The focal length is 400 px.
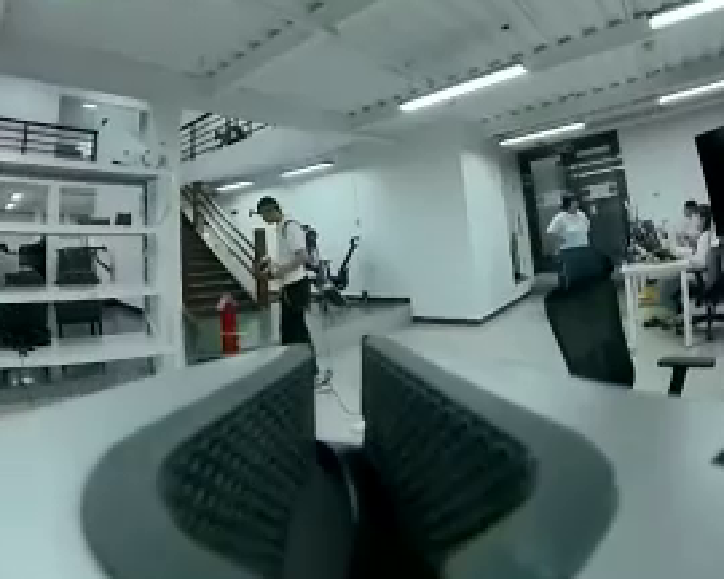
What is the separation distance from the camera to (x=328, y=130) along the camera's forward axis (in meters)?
4.71

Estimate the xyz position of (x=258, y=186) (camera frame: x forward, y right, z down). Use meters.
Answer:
(6.176, -1.640, -1.574)

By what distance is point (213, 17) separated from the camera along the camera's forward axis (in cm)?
234.7

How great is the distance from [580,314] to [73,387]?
345.3cm

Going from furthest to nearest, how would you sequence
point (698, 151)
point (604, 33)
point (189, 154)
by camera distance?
point (189, 154), point (604, 33), point (698, 151)

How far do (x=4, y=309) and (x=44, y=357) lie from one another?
1.958 feet

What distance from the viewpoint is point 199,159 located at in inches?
229.14

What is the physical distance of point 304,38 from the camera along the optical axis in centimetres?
250.4

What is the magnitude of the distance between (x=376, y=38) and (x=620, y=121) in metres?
3.82

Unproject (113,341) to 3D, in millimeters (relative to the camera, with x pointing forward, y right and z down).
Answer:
(2911, -1847, 495)

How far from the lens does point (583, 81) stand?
13.974 feet

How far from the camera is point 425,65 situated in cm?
359.2

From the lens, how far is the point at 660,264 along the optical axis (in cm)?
353.5

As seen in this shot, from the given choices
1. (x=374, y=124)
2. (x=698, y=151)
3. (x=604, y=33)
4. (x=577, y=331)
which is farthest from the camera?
(x=374, y=124)

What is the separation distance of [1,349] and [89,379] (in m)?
0.95

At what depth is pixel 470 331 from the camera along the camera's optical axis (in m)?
5.42

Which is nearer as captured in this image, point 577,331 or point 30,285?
point 577,331

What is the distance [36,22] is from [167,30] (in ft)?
3.36

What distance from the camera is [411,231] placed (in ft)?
18.73

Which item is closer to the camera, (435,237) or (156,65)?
(156,65)

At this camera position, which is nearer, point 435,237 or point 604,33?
point 604,33

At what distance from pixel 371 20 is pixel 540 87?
279.6cm

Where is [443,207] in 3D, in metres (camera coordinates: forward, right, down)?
(5.282, 1.087, -1.037)
